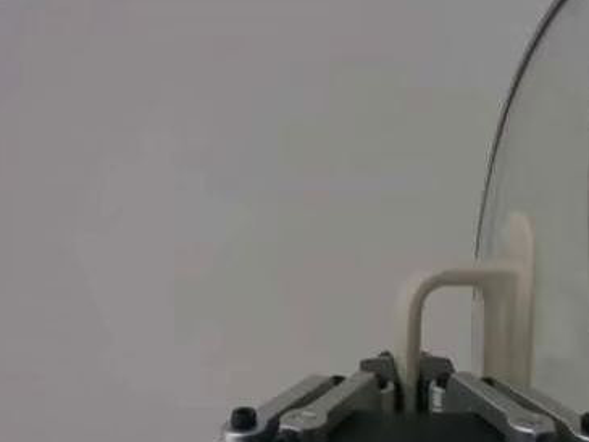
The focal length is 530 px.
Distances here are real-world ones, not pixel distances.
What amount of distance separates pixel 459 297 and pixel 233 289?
0.226m

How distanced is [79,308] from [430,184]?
1.249 ft

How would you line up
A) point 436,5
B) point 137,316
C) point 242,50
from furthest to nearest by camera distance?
point 137,316 → point 242,50 → point 436,5

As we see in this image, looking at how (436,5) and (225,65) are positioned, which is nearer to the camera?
(436,5)

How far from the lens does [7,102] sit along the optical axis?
576mm

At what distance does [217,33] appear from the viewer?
0.527 m

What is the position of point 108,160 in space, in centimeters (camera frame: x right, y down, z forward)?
(-17.8, -5.8, 55.9)

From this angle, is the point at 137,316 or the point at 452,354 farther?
the point at 137,316

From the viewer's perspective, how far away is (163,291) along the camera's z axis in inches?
22.30

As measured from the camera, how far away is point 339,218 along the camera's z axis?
20.47 inches

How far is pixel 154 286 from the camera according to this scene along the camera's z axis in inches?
22.37

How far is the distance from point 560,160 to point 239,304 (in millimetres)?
343

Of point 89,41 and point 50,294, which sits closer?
point 89,41

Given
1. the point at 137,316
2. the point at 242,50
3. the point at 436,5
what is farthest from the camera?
the point at 137,316

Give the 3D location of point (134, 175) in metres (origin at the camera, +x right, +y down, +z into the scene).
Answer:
(-0.154, -0.045, 0.558)

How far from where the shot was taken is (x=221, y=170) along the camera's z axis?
1.782 ft

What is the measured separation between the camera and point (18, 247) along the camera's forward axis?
1.948ft

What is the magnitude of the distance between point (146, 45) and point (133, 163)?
0.112 meters

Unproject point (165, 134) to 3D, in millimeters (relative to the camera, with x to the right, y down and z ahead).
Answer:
(-122, -83, 548)

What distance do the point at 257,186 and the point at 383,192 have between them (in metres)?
0.124

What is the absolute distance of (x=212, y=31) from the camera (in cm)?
52.7

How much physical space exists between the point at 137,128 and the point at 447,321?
35.6cm

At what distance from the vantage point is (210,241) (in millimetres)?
551
